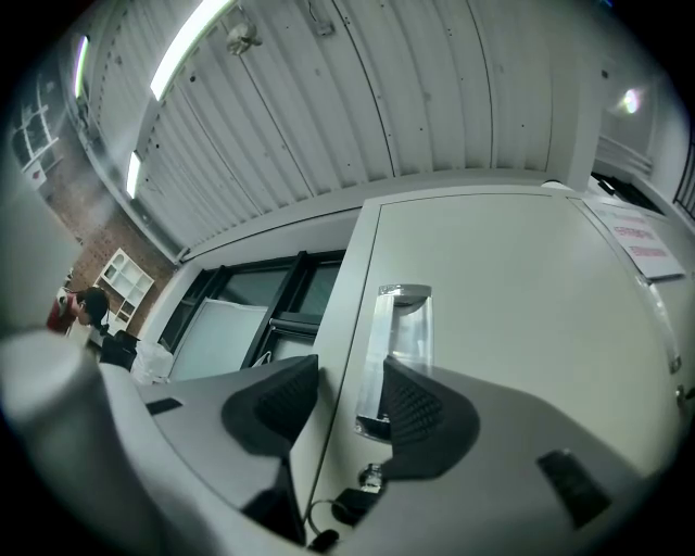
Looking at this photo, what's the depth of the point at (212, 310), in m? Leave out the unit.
1.71
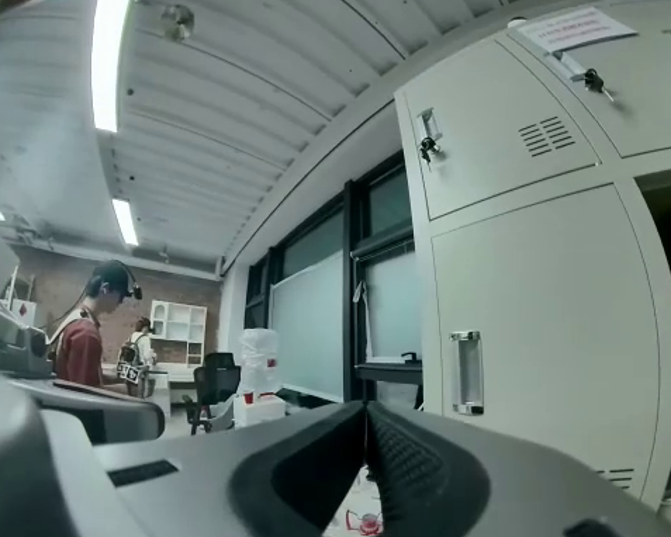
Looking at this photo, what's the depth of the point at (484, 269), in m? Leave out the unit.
0.23
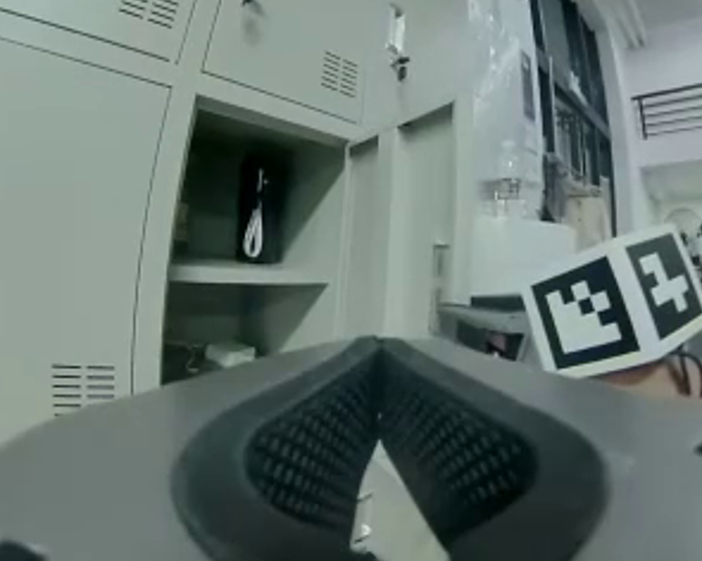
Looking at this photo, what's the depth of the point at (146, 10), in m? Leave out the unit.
0.31
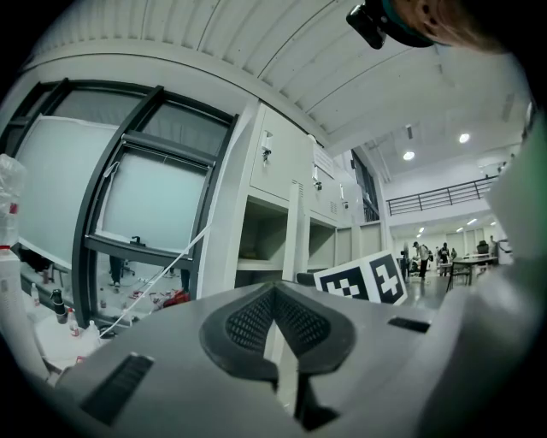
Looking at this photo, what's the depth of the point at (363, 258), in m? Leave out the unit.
0.11
